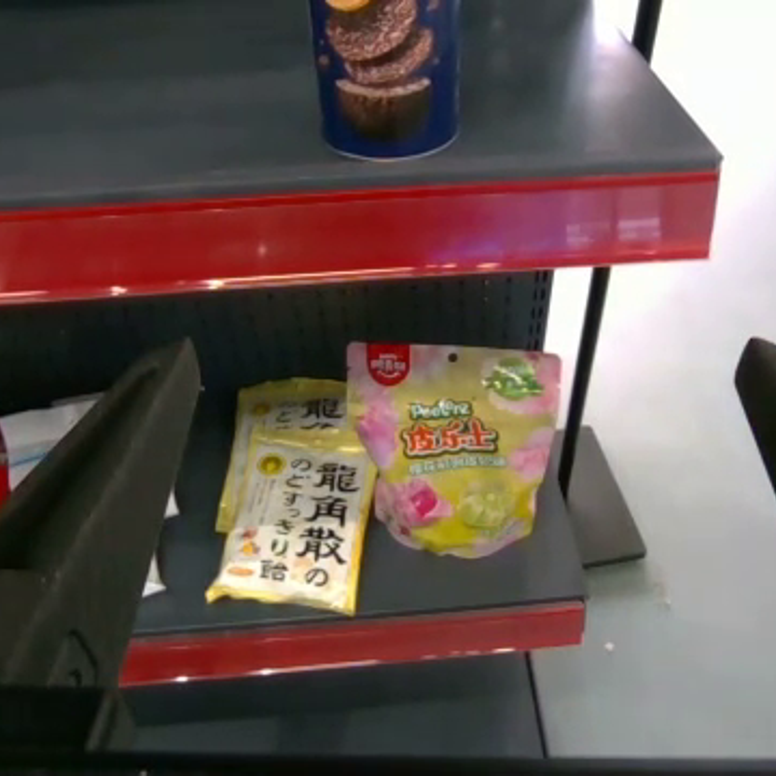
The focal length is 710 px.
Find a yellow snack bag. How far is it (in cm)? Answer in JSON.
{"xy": [298, 501], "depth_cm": 68.7}
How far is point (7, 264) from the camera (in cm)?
31.1
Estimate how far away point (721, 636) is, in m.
1.17
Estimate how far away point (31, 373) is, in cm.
79.0
